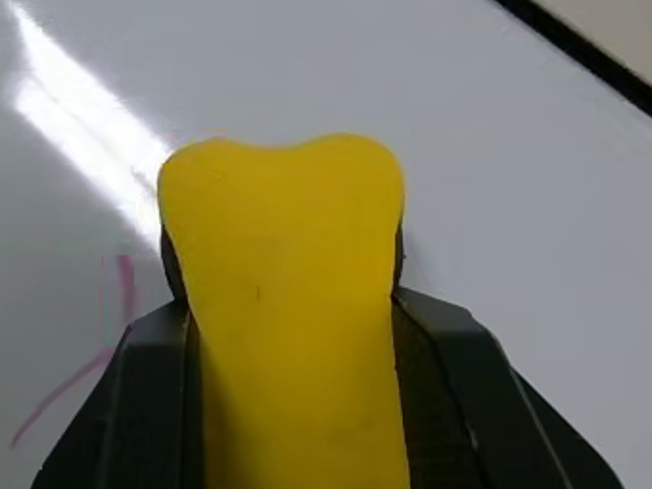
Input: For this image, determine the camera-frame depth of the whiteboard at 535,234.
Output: Approx. 13.5 cm
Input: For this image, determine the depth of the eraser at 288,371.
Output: Approx. 9.2 cm
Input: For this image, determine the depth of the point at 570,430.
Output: Approx. 7.4 cm
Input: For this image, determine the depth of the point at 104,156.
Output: Approx. 13.6 cm
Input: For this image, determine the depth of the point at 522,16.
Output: Approx. 14.8 cm
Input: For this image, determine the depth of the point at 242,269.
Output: Approx. 9.6 cm
